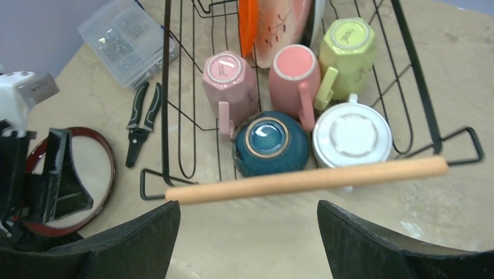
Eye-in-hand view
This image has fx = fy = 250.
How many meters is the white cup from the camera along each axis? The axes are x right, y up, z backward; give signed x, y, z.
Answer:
(0.139, 0.006, -0.347)
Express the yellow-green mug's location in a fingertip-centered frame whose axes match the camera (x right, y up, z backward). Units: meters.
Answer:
(0.125, 0.152, -0.176)
